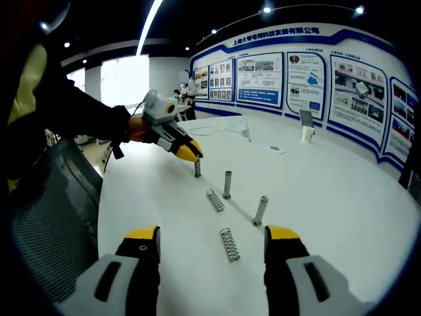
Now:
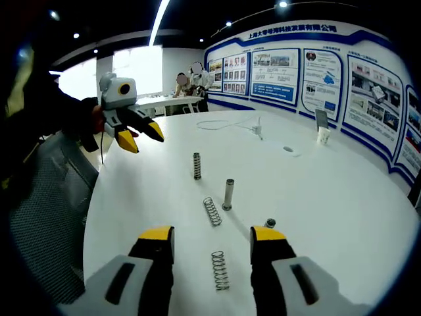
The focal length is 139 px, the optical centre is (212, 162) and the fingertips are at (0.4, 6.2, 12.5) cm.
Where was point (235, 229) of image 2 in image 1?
[237, 213]
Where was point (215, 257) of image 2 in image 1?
[223, 234]
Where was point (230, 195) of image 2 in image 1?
[229, 186]
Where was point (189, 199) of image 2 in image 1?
[193, 193]
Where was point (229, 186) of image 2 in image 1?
[228, 177]
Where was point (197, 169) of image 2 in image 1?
[197, 168]
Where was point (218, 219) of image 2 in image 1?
[221, 205]
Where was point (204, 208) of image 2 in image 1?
[207, 198]
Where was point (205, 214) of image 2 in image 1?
[209, 203]
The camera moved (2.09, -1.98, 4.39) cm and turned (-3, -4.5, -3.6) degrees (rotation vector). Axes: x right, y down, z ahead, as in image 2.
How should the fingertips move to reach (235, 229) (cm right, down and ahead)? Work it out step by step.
Match in image 1: (237, 213)
Lens distortion: too large to triangulate
Depth by eye ≈ 18.6 cm
Right of the camera ≈ 3.4 cm
Down from the camera ≈ 9.8 cm
Offset = (right, down, depth) - fingertips = (3.4, 9.8, 18.6) - (0.4, 6.2, 12.5) = (3.0, 3.6, 6.1) cm
Is that point where the fingertips would close? no
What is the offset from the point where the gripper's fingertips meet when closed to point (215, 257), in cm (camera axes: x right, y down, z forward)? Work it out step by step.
Match in image 1: (223, 234)
Lens distortion: too large to triangulate
Depth by eye ≈ 14.5 cm
Right of the camera ≈ 0.3 cm
Down from the camera ≈ 11.8 cm
Offset = (right, down, depth) - fingertips = (0.3, 11.8, 14.5) - (0.4, 6.2, 12.5) = (-0.1, 5.6, 2.0) cm
Is that point where the fingertips would close? no
